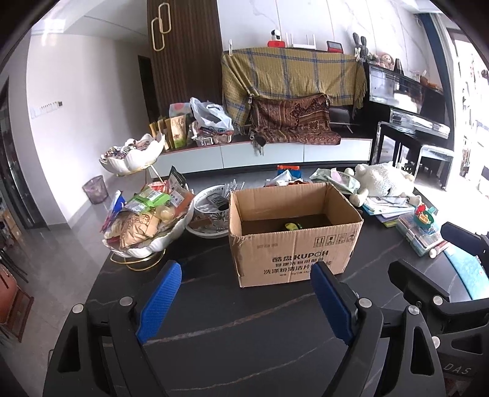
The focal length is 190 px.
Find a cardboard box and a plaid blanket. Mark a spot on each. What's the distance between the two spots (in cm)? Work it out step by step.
Cardboard box: pixel (267, 255), depth ~ 31.3 cm
Plaid blanket: pixel (265, 72), depth ~ 120.1 cm
Difference in the image plane ~ 120.5 cm
Depth difference = 120.1 - 31.3 = 88.8 cm
Total distance = sqrt(difference in the image plane**2 + depth difference**2) = sqrt(120.5**2 + 88.8**2) = 149.7 cm
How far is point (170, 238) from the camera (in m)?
0.39
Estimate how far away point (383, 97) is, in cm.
116.2
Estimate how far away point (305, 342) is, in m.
0.27
